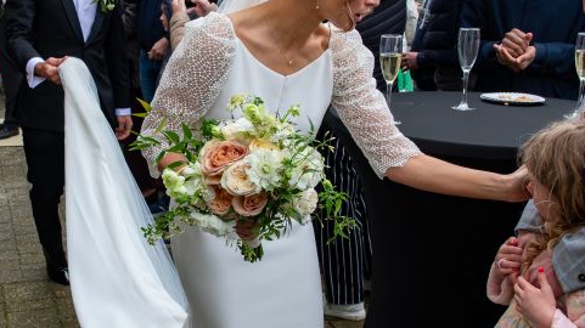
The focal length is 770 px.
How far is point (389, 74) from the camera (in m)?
3.254
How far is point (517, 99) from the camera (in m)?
3.289
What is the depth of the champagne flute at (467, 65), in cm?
339.2
